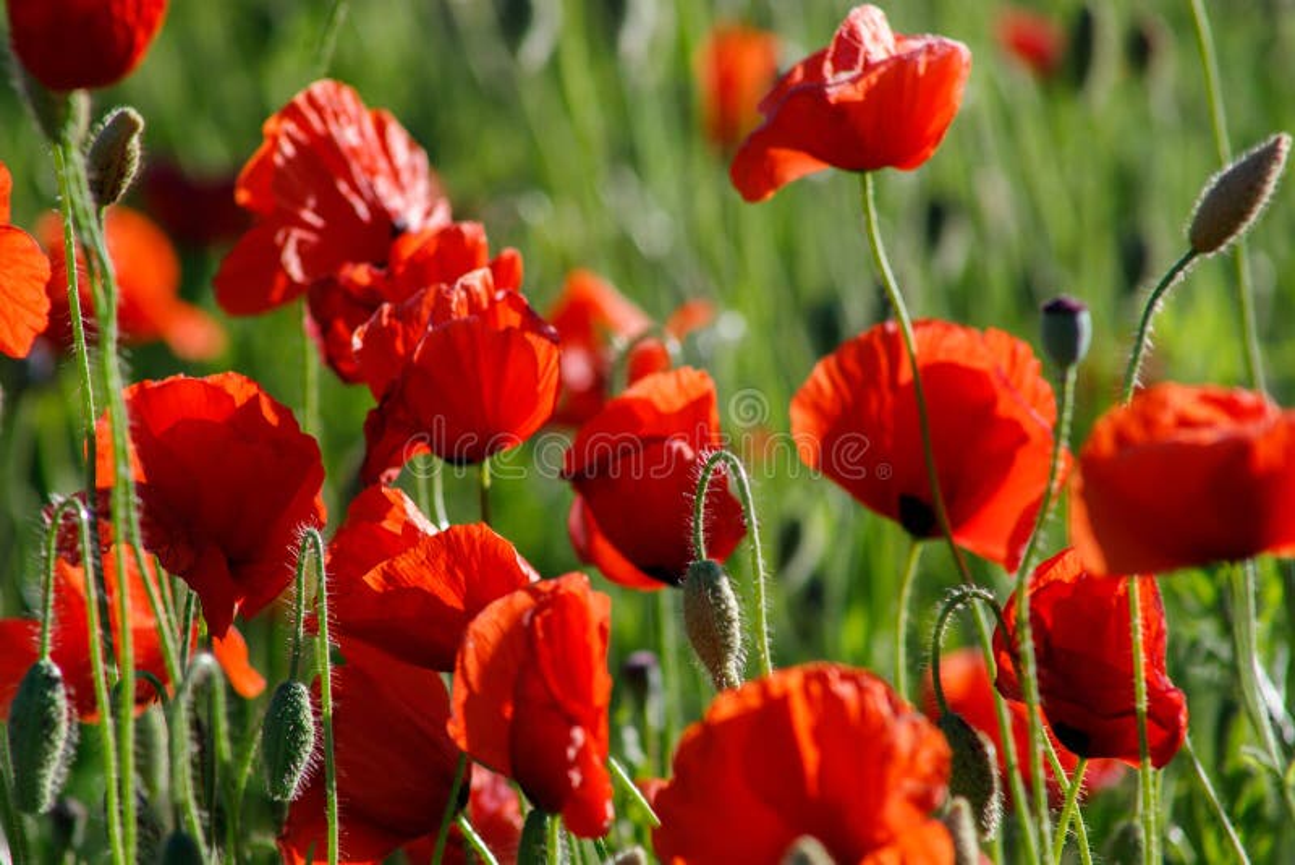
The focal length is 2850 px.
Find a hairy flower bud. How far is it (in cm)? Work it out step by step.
Pixel: (41, 737)
Opposite edges: (36, 812), (44, 658)
Size in pixels = sqrt((44 - 36)^2 + (812 - 658)^2) = 154 px
Physical size: about 2.4 cm
Depth = focal length * physical size / size in pixels = 2850 * 2.4 / 154 = 44.4 cm
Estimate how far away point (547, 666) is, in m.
0.427
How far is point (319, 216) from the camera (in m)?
0.559
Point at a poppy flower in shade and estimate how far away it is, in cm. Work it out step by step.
Pixel: (963, 431)
Opposite edges: (808, 379), (1064, 467)
Size in pixels = sqrt((1064 - 808)^2 + (467 - 379)^2) = 271 px
Physical size: about 4.8 cm
Depth = focal length * physical size / size in pixels = 2850 * 4.8 / 271 = 50.5 cm
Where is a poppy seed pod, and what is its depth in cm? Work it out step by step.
Pixel: (714, 622)
Opposite edges: (700, 561), (727, 687)
Size in pixels = sqrt((727 - 700)^2 + (687 - 561)^2) = 129 px
Physical size: about 2.1 cm
Depth = focal length * physical size / size in pixels = 2850 * 2.1 / 129 = 46.4 cm
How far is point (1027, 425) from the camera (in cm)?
49.4
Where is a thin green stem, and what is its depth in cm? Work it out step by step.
Pixel: (912, 360)
Opposite edges: (863, 172), (963, 580)
Size in pixels = sqrt((963 - 863)^2 + (580 - 172)^2) = 420 px
Physical size: about 7.1 cm
Depth = focal length * physical size / size in pixels = 2850 * 7.1 / 420 = 48.2 cm
